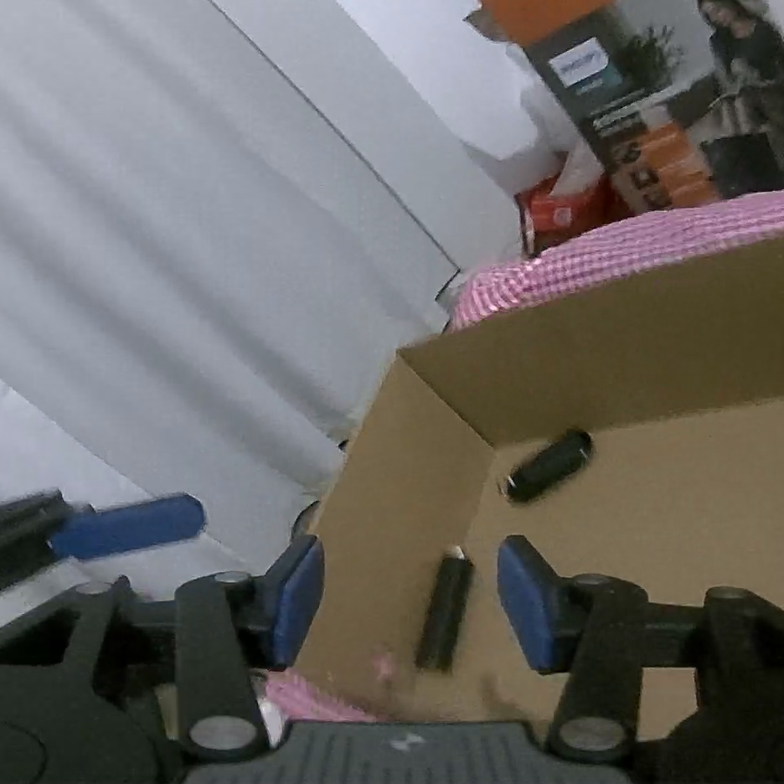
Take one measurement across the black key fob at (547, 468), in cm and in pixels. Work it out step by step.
Physical size ≈ 6.9 cm
Edges: (506, 497), (591, 439)
Apparent size = sqrt((591 - 506)^2 + (497 - 439)^2) = 103 px
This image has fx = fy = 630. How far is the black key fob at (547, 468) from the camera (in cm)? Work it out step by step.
Depth = focal length * physical size / apparent size = 630 * 6.9 / 103 = 42.2 cm
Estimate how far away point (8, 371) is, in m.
1.019
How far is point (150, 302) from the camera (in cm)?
118.2
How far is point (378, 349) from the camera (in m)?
1.520
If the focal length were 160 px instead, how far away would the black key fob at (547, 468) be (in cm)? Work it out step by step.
Depth = focal length * physical size / apparent size = 160 * 6.9 / 103 = 10.7 cm
